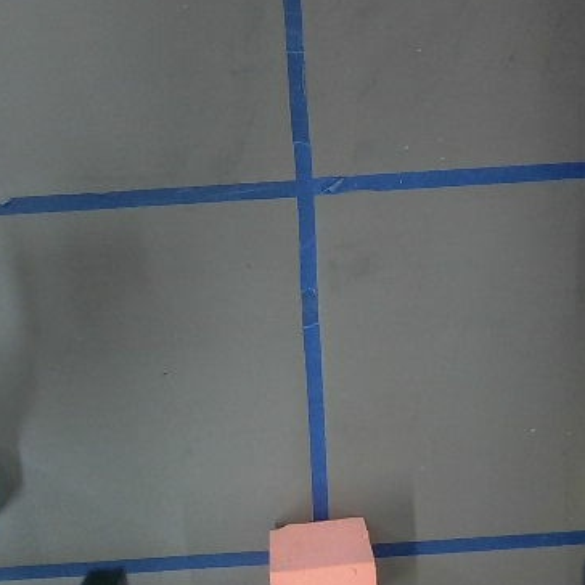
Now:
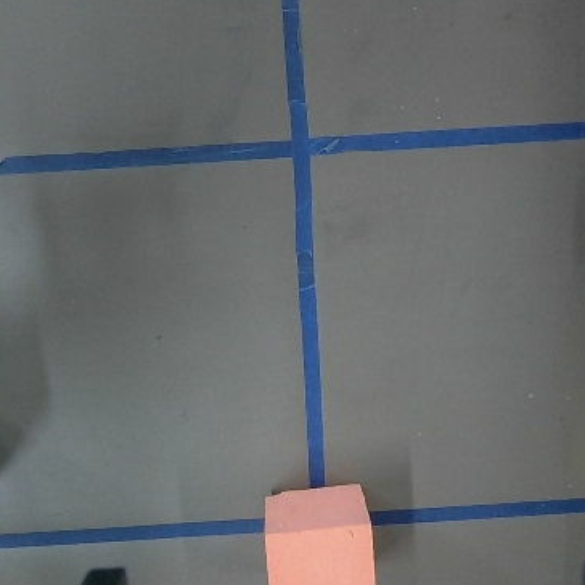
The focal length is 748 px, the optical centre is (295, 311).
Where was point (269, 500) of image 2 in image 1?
[273, 534]
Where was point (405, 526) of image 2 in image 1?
[408, 558]
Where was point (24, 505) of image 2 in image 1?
[31, 538]
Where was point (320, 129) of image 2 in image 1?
[324, 169]
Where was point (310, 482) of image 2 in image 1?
[314, 516]
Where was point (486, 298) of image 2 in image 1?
[488, 335]
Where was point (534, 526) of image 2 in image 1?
[535, 558]
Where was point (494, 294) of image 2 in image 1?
[496, 332]
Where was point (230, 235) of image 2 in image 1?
[234, 274]
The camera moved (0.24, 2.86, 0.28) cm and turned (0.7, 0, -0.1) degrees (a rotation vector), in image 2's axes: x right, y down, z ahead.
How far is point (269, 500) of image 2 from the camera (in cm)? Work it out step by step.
Same point in image 1: (273, 534)
Lens distortion: small
Corrected for the turn = (273, 534) rotated by (-0.7, 0, 0.1) degrees = (273, 544)
Shift in y = 544 - 500 = 44 px
Pixels from centre = 544 - 311 = 233 px
Depth = (focal length * move down - pixels from centre * move ahead) / shift = (748 * 2.86 - 233 * 0.28) / 44 = (2139.28 - 65.24) / 44 = 2074.04 / 44 = 47.1 cm
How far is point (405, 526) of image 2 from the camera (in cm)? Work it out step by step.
Same point in image 1: (408, 558)
Lens distortion: small
Corrected for the turn = (408, 558) rotated by (-0.7, 0, 0.1) degrees = (408, 568)
Shift in y = 568 - 526 = 42 px
Pixels from centre = 568 - 311 = 257 px
Depth = (focal length * move down - pixels from centre * move ahead) / shift = (748 * 2.86 - 257 * 0.28) / 42 = (2139.28 - 71.96) / 42 = 2067.32 / 42 = 49.2 cm
